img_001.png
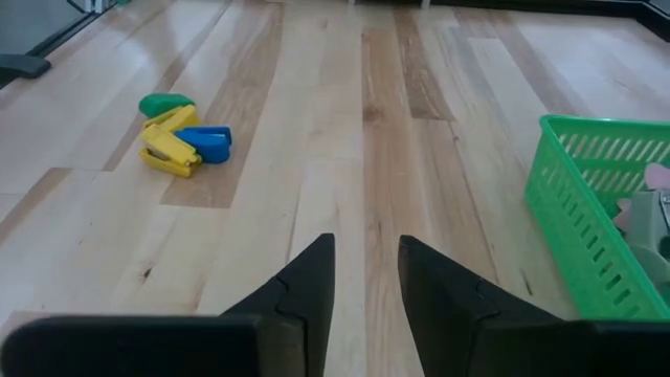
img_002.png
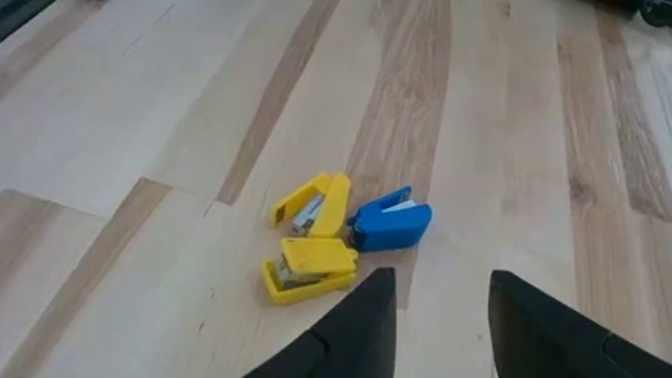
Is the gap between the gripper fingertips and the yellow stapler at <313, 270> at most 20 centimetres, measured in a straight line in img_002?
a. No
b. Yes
b
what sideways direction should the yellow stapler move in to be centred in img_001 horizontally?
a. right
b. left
a
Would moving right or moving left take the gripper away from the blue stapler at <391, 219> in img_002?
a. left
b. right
b
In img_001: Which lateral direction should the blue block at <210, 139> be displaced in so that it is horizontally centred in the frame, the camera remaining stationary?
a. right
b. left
a
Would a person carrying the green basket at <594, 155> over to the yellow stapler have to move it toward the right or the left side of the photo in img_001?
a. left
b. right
a
